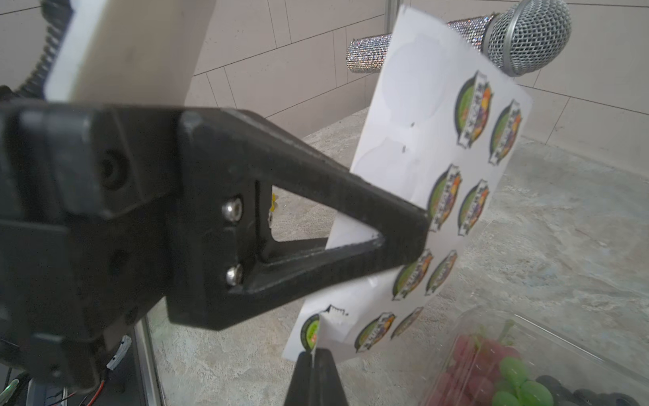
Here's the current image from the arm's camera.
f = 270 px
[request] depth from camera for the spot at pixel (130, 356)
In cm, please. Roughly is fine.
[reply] 30
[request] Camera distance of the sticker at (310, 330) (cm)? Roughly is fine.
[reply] 11
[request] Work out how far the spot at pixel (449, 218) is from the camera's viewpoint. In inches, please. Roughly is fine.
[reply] 4
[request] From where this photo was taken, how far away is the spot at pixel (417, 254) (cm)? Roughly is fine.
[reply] 10
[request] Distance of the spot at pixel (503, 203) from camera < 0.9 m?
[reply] Yes
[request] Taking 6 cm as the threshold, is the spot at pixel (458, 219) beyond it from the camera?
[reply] Yes
